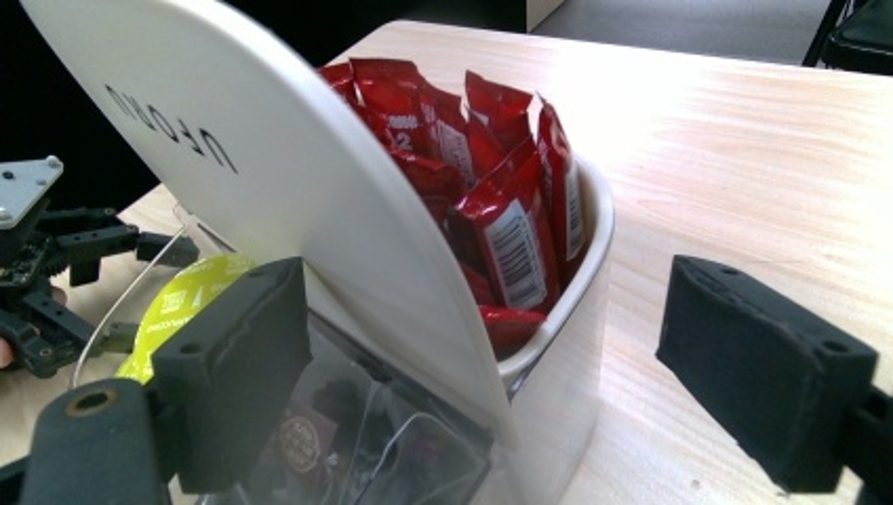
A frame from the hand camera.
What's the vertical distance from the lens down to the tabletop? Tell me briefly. The lens's height over the tabletop is 23 centimeters.
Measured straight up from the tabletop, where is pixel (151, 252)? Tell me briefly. Pixel (151, 252) is 3 centimeters above the tabletop.
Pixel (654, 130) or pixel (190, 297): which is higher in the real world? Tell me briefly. The one that's higher is pixel (190, 297).
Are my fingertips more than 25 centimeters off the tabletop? no
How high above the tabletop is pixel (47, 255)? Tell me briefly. Relative to the tabletop, the height of pixel (47, 255) is 7 centimeters.
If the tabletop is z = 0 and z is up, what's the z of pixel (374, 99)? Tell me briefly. Measured up from the tabletop, pixel (374, 99) is at 15 centimeters.
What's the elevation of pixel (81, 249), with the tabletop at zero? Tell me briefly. Pixel (81, 249) is 6 centimeters above the tabletop.
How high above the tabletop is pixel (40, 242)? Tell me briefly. Measured up from the tabletop, pixel (40, 242) is at 8 centimeters.
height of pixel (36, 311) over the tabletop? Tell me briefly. Measured up from the tabletop, pixel (36, 311) is at 7 centimeters.
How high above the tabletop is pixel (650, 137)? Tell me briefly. Measured up from the tabletop, pixel (650, 137) is at 0 centimeters.
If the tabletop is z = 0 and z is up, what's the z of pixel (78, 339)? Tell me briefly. Relative to the tabletop, the height of pixel (78, 339) is 5 centimeters.
